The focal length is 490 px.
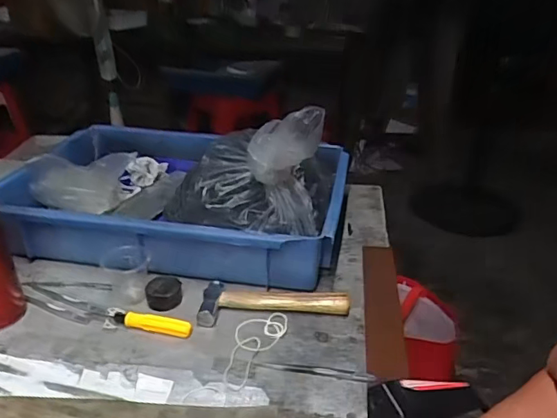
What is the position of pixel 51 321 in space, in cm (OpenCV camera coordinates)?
(-23.8, 11.8, 51.1)

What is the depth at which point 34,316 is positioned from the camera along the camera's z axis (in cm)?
52.0

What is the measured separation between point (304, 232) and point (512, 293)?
1530 mm

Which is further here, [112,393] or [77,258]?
[77,258]

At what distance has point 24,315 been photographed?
526 millimetres

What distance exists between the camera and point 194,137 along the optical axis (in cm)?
80.3

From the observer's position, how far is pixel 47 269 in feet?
1.963

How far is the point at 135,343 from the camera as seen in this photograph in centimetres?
48.8

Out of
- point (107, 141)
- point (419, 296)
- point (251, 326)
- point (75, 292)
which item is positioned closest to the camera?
point (251, 326)

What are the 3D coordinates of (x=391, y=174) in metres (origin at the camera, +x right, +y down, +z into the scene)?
(0.591, -0.180, 2.548)

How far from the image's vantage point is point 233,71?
2003mm

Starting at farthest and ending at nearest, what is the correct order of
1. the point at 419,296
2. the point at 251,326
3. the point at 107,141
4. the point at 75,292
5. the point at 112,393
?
the point at 419,296
the point at 107,141
the point at 75,292
the point at 251,326
the point at 112,393

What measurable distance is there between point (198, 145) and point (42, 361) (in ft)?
1.429

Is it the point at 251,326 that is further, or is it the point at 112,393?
the point at 251,326

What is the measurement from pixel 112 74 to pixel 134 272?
2153 millimetres

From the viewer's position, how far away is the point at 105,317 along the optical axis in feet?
1.696

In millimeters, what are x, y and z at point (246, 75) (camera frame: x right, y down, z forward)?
(-131, -548, 2000)

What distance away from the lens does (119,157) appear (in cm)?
71.0

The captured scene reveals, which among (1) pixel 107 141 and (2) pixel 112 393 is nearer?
(2) pixel 112 393

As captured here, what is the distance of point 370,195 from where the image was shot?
78.0cm

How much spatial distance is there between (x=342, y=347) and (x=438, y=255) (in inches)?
55.00

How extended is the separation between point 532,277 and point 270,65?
144.3 centimetres

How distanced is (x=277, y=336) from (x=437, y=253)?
55.59 inches
